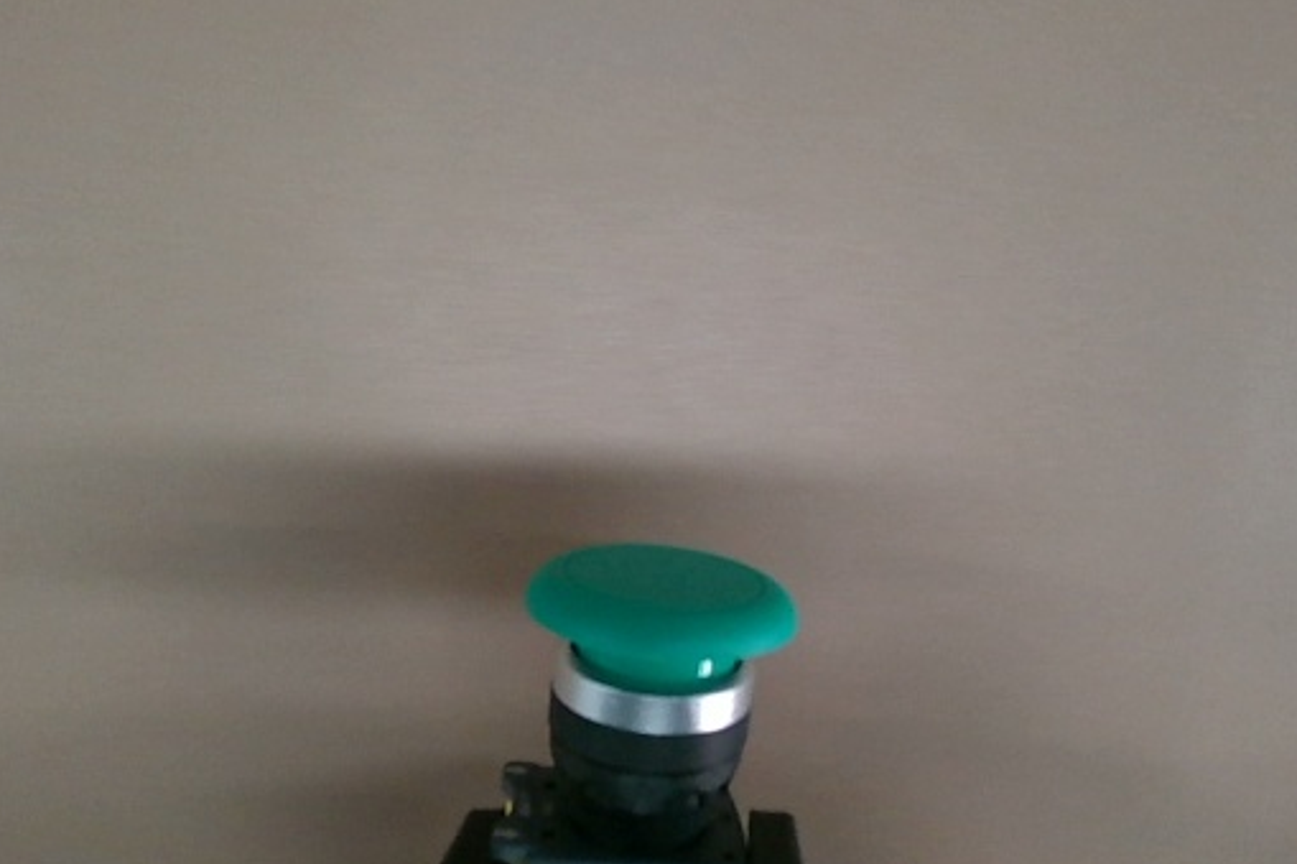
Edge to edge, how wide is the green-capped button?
Approximately 1.4 inches.
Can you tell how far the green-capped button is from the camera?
Approximately 5.3 inches.
